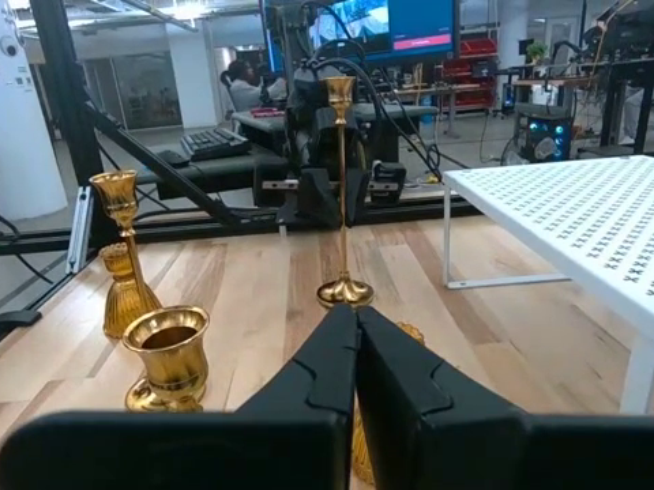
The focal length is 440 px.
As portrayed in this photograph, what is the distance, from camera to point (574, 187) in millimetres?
386

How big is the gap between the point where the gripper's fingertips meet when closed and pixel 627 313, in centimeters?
16.4

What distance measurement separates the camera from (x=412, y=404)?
0.061 m

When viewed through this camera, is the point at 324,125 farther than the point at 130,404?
Yes

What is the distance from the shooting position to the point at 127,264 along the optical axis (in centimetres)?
46.0

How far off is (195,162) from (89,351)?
684 mm

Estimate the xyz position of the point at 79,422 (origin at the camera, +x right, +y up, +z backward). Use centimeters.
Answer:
(-1.9, -1.4, -3.4)

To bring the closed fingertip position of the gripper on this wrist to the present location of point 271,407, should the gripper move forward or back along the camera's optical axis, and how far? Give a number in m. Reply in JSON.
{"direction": "back", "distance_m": 0.051}

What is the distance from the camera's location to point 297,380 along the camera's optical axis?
67 millimetres

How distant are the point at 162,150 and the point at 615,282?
1048 millimetres

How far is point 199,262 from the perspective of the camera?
649 mm

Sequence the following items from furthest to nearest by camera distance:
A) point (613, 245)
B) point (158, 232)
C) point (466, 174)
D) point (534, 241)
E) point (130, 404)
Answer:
point (158, 232), point (466, 174), point (130, 404), point (534, 241), point (613, 245)

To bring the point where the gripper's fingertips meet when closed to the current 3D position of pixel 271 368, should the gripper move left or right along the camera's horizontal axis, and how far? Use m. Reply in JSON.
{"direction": "left", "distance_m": 0.057}

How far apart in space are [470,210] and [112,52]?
13.235 ft

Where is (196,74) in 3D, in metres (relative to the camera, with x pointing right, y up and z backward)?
(-1.168, 1.533, -3.945)

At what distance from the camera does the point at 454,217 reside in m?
0.753

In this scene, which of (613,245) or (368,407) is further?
(613,245)

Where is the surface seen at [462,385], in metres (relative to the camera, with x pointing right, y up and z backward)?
(0.020, -0.021, -0.066)

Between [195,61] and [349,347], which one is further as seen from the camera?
[195,61]

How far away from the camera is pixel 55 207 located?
3571mm

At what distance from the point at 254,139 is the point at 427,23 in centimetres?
49.3

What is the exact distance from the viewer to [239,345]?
1.424ft

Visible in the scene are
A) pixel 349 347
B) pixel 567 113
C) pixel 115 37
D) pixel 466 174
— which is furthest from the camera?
pixel 115 37

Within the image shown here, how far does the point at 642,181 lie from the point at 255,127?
891 mm

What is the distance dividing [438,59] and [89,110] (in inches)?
27.97

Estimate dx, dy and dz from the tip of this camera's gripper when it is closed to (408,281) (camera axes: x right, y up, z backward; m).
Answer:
(0.091, -0.024, -0.435)

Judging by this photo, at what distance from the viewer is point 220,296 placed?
0.538 metres
